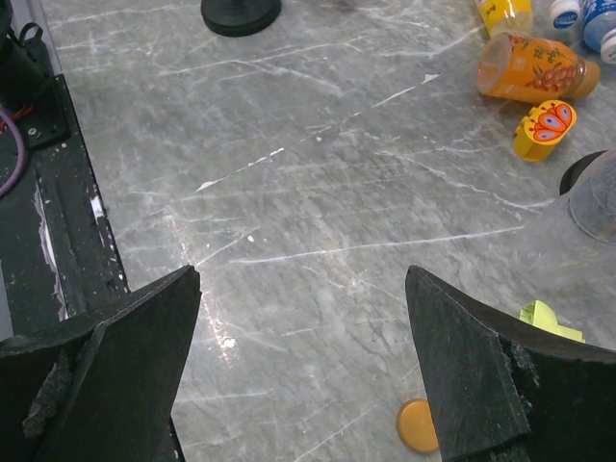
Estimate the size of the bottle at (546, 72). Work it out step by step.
Actual span: about 12.6 cm
Edge pixels: (479, 61), (597, 81)
Span in the image = sqrt((597 - 479)^2 + (81 - 61)^2) = 120 px
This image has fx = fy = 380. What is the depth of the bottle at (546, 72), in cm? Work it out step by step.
Distance = focal length * actual span / span in the image = 380 * 12.6 / 120 = 39.9 cm
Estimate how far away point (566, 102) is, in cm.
43.6
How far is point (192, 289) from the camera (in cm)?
13.9
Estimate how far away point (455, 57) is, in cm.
47.5
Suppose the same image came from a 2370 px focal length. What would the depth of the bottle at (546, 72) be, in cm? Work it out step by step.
Distance = focal length * actual span / span in the image = 2370 * 12.6 / 120 = 248.8 cm
